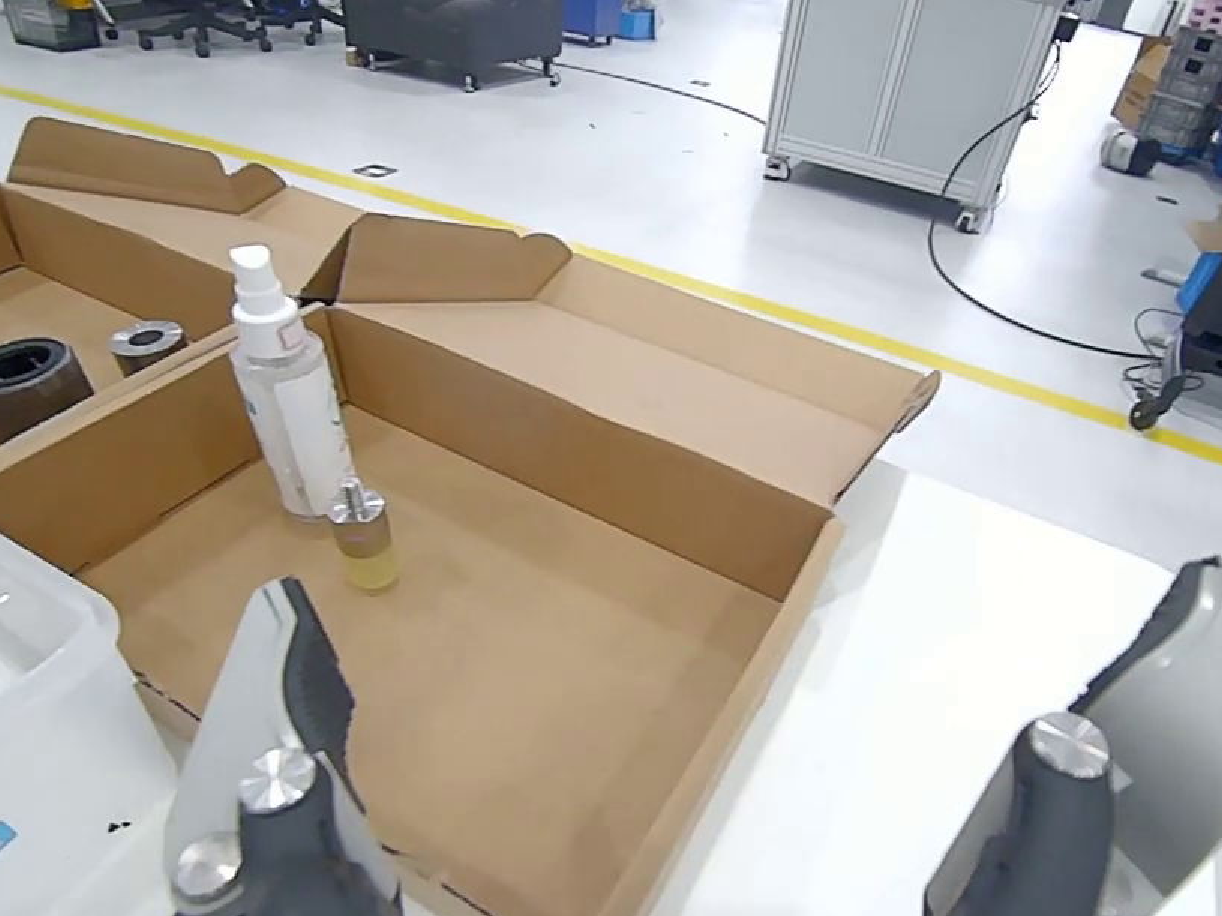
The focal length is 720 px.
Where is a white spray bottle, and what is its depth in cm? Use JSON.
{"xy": [284, 402], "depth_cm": 33.1}
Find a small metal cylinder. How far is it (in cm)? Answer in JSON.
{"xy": [147, 345], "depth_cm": 39.1}
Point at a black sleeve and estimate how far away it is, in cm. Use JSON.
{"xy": [23, 386], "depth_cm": 32.8}
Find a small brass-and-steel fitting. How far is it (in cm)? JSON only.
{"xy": [366, 543], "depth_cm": 33.7}
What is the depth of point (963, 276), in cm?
244.6
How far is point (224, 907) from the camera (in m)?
0.075
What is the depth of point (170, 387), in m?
0.347
